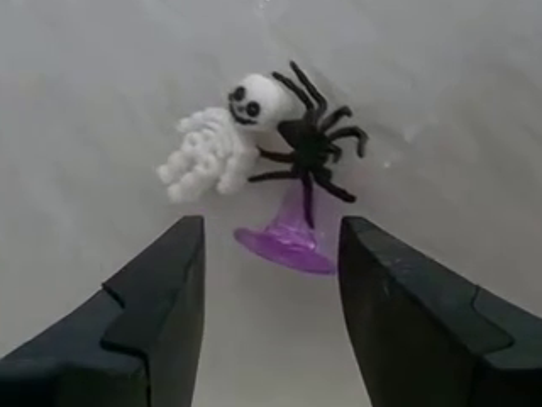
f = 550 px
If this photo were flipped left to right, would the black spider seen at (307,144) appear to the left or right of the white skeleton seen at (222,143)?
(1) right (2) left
(2)
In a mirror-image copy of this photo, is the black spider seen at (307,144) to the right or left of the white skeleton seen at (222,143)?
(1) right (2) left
(2)
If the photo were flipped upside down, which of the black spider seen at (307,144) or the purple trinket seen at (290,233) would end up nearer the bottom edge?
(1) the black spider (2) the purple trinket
(1)
